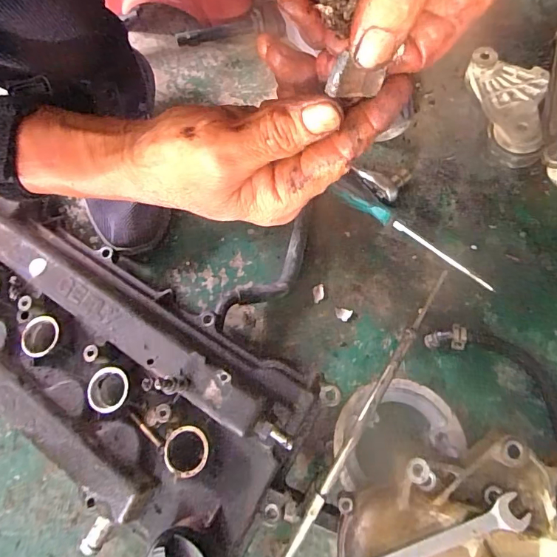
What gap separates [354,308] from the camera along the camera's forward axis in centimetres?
48.2

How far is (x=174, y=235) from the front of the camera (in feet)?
1.69

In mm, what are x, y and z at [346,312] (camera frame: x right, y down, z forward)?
(74, 32, 481)

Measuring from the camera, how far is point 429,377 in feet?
1.48

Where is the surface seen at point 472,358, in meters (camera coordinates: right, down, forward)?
(0.201, 0.077, 0.461)

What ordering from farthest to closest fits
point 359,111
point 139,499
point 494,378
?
point 494,378
point 139,499
point 359,111

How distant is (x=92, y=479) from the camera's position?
374 mm

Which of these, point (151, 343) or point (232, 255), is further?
point (232, 255)

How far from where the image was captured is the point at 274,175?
7.59 inches

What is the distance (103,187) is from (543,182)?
49.7cm

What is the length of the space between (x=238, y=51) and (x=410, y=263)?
0.38 meters

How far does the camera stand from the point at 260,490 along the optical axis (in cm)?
38.0

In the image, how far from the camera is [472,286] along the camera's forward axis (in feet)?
1.57

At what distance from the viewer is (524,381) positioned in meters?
0.45

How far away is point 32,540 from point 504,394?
474 mm

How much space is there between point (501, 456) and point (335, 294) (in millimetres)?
205

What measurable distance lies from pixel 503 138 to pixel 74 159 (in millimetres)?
462

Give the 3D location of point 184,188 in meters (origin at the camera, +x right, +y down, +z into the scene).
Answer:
(-0.043, -0.042, 0.192)

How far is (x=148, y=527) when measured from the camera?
37.7 cm

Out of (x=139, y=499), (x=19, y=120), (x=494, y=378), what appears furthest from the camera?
(x=494, y=378)

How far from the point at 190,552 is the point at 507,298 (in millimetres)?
379

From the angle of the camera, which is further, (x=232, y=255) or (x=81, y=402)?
(x=232, y=255)

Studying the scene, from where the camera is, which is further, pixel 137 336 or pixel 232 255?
pixel 232 255
